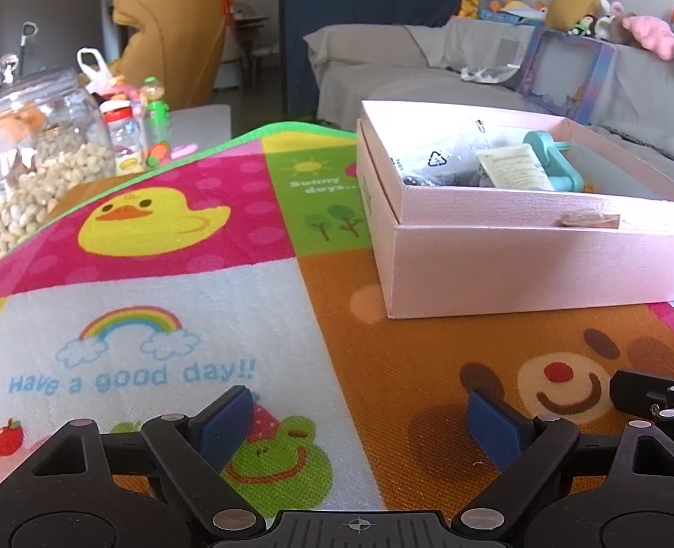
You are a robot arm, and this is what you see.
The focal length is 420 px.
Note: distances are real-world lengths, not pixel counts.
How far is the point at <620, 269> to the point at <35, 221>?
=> around 0.585 m
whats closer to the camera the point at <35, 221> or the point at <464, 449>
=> the point at <464, 449>
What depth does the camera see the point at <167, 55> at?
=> around 1.606 m
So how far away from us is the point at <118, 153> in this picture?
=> around 0.688 m
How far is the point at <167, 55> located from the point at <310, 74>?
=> around 0.747 m
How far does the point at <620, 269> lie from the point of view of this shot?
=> around 0.192 m
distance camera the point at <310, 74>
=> around 2.015 m
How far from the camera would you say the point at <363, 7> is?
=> around 1.865 m
